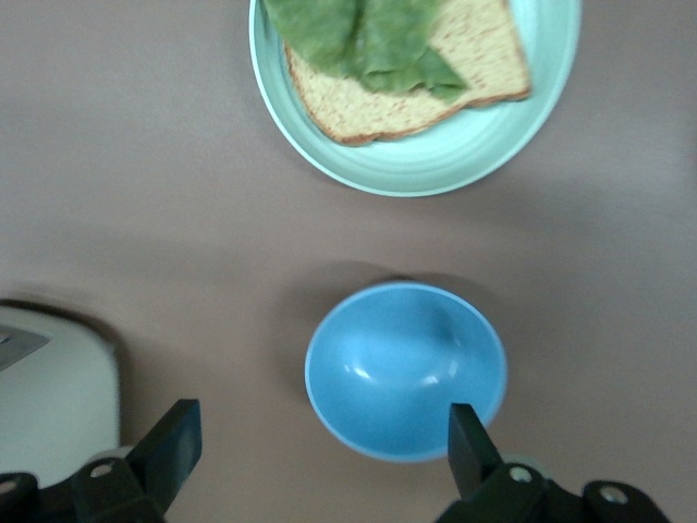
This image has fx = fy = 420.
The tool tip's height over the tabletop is 170 millimetres.
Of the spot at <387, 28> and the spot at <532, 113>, the spot at <532, 113> is lower.
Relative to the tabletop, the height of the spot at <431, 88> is 27 millimetres.
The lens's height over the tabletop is 311 millimetres.
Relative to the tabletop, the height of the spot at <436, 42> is 24 millimetres.
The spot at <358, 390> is 20 millimetres above the tabletop.
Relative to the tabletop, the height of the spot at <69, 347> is 45 millimetres.
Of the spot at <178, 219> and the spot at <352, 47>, the spot at <178, 219> is lower.
